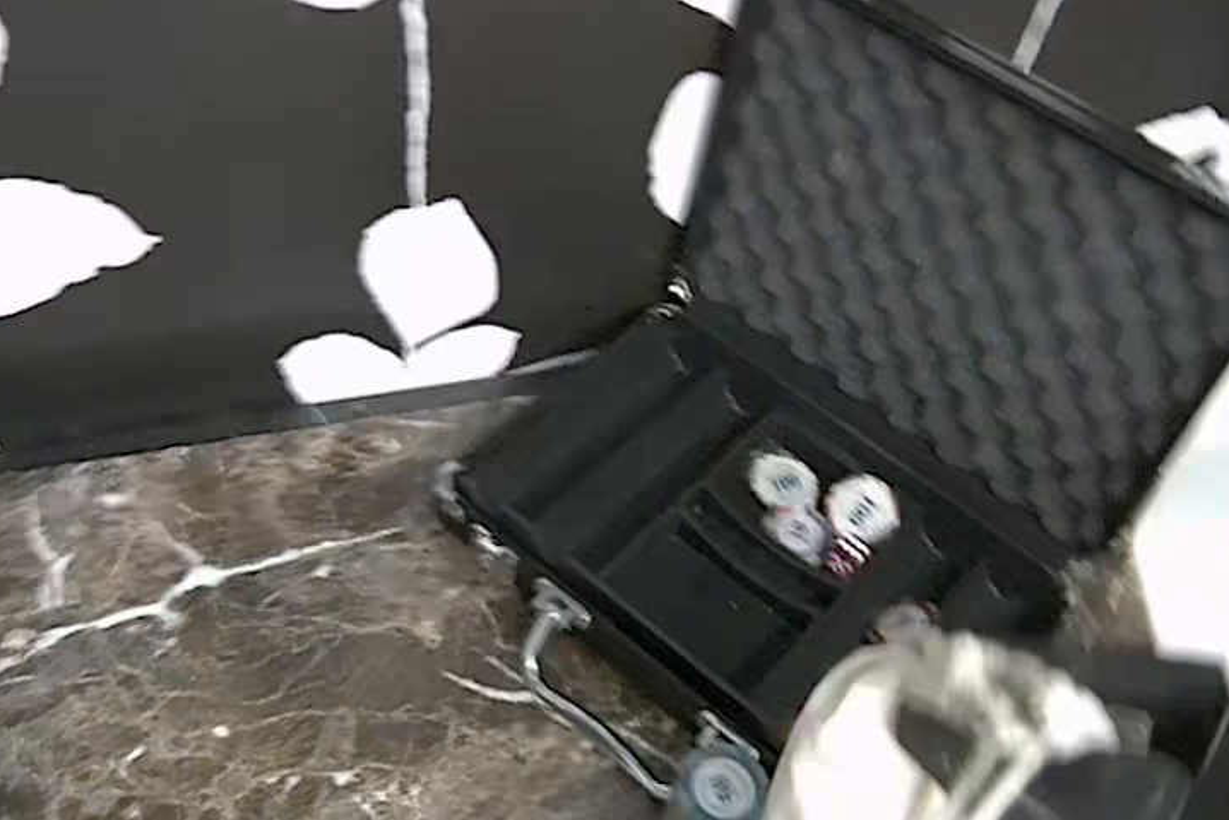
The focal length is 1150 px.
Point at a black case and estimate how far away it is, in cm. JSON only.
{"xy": [967, 293], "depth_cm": 61.1}
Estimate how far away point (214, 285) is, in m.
0.613
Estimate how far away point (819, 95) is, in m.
0.607
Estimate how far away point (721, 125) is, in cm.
65.4
